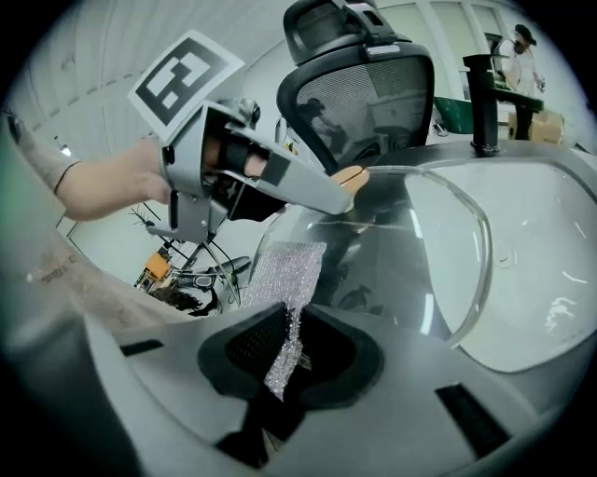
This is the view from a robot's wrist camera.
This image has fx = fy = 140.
Prompt: Which is the more distant of the spot at pixel (225, 120) and the spot at pixel (332, 120)?
Response: the spot at pixel (332, 120)

Prompt: How far off is the spot at pixel (165, 239) from whoever took this picture? Report lengths in centimetres.
Response: around 237.7 centimetres

Prompt: Please tell me the depth of the spot at pixel (172, 171) as seen from the camera. Report lengths in centimetres.
Response: around 6.6 centimetres

Prompt: Depth comparison between the spot at pixel (237, 260) and the spot at pixel (201, 226): which is farther?
Response: the spot at pixel (237, 260)

Prompt: distance from camera to the spot at pixel (337, 202)? Report lengths in centimetres.
Response: around 10.8 centimetres

